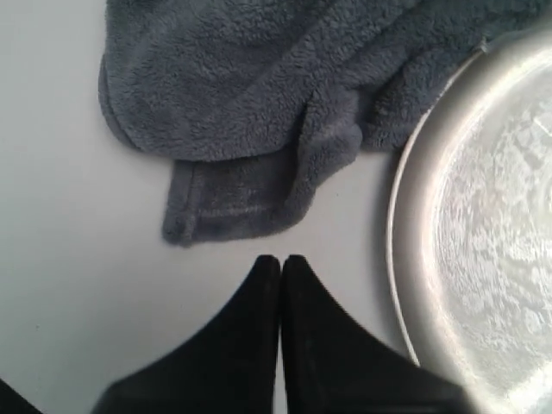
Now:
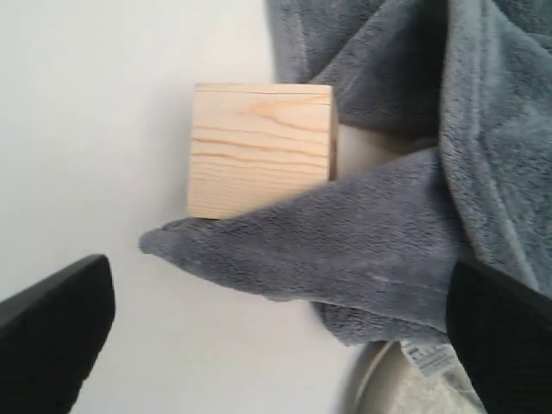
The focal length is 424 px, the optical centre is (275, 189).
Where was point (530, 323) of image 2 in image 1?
on the gripper
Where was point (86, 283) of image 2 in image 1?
on the gripper
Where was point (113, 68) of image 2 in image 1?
out of view
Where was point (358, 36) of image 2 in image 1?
out of view
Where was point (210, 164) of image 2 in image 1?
out of view
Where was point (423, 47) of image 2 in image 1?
out of view
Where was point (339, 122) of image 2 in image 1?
out of view
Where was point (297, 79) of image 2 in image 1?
out of view
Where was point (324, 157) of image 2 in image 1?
out of view
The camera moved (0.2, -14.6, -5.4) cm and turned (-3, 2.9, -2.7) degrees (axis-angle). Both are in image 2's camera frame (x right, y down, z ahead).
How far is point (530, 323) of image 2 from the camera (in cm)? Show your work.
Match in image 1: it moves with the camera, so can't triangulate
Estimated depth ~ 8.6 cm
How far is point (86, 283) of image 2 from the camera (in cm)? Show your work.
Match in image 1: it moves with the camera, so can't triangulate
Estimated depth ~ 10.5 cm
